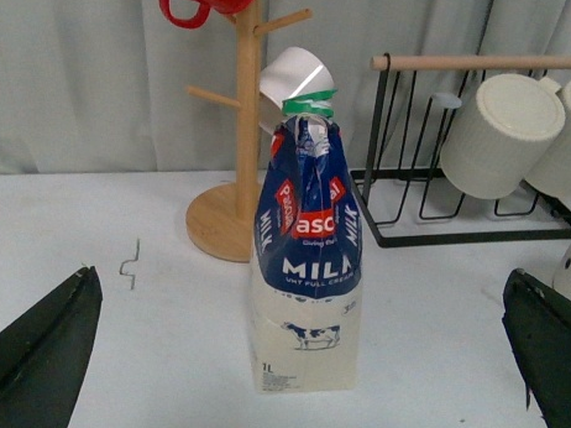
Query: After going 74 centimeters forward, am I still short of the small white cup located at (296, 73)? Write 1 for yes and 0 for no.
Result: 0
Query: In order to align with the small white cup located at (296, 73), should the arm translate left or right?
Result: right
Query: What's the spacing between the jaw tips and the wooden mug tree? No need to be exact.
Result: about 42 centimeters
